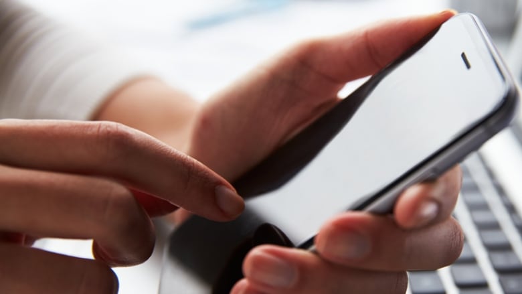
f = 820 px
From where the camera stands, is pixel (427, 110) or the keyboard key @ (468, 275) closer?
Answer: Closer: pixel (427, 110)
Depth reading at the phone screen?
Answer: Close to 11.3 inches.
dist the keyboard key @ (468, 275) to the phone screen @ (392, 129)?
Answer: The distance is about 2.9 inches.
Distance of pixel (504, 227) from the lens?
Answer: Depth: 13.5 inches.
